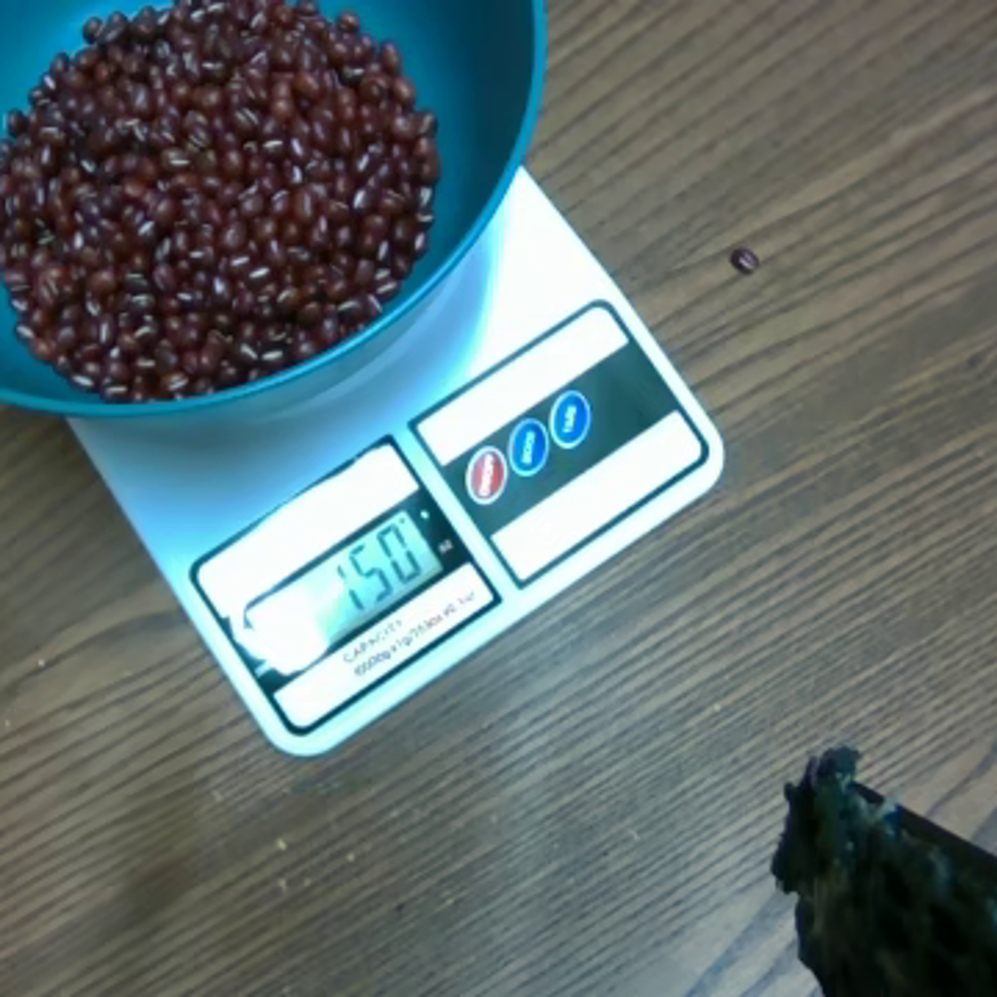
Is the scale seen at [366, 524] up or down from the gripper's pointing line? To aim directly at the scale seen at [366, 524], the end effector must shift, in its own frame, down.
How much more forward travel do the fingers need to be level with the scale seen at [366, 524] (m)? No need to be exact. The along-axis distance from the fingertips to the scale seen at [366, 524] works out to 0.15 m.
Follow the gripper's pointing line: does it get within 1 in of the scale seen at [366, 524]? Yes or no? no
